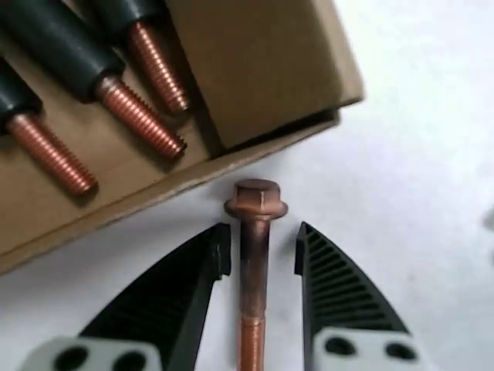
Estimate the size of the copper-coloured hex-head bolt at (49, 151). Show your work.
Physical size ~ 3.3 cm
Edges: (15, 116), (87, 191)
Size in the image = sqrt((87 - 15)**2 + (191 - 116)**2) = 104 px
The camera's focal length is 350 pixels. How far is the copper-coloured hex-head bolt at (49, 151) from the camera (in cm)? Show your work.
Depth = focal length * physical size / size in the image = 350 * 3.3 / 104 = 11.1 cm
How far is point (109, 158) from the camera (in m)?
0.128
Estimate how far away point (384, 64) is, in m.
0.131
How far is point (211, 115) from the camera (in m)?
0.113
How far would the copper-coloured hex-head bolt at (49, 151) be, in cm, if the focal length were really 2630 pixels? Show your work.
Depth = focal length * physical size / size in the image = 2630 * 3.3 / 104 = 83.5 cm
